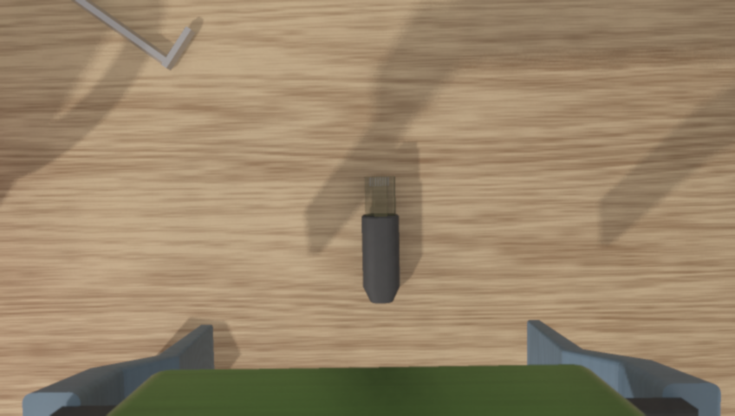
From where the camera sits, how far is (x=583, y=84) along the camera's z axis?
0.169 m

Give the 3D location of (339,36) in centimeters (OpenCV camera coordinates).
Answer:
(-1.1, -6.6, 16.6)

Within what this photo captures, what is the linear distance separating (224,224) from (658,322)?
7.24 inches

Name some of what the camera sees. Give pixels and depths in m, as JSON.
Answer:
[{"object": "hex key", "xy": [137, 38], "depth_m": 0.162}, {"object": "plug", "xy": [380, 240], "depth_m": 0.164}]

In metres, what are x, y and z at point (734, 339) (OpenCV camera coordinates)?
(0.155, 0.055, 0.182)

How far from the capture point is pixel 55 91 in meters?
0.167

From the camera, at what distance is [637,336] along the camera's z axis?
18.2 centimetres

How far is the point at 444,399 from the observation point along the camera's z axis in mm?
69

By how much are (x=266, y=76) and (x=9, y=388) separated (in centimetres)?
16.8

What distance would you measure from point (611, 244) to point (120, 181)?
199 millimetres

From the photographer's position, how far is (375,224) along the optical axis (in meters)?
0.163

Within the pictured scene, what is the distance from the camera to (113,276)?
17.6 centimetres

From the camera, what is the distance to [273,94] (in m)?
0.168

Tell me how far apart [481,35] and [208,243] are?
0.135 metres

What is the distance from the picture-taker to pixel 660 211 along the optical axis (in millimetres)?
176
